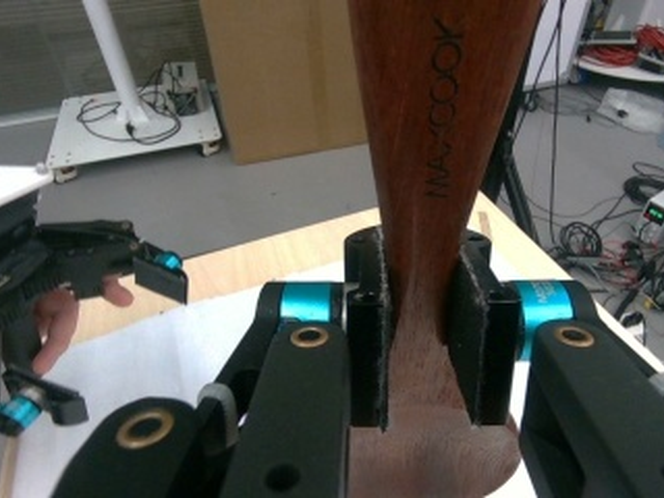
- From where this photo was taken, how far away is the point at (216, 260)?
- 0.57 m
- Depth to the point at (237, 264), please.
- 0.56 m
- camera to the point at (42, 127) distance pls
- 2.16 m
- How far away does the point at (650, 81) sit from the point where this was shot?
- 2.18 m
